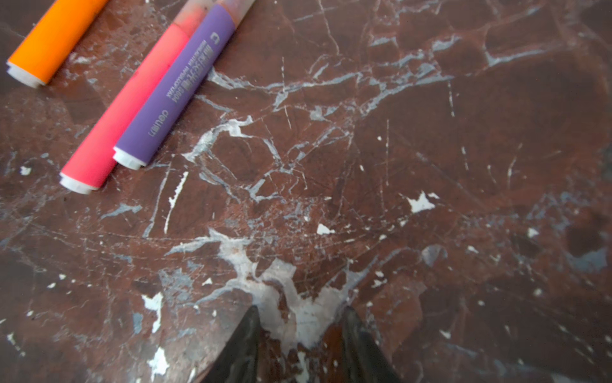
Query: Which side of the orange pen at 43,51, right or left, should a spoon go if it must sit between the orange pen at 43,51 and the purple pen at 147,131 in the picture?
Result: Right
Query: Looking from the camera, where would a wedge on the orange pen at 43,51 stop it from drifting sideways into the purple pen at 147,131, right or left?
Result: Right
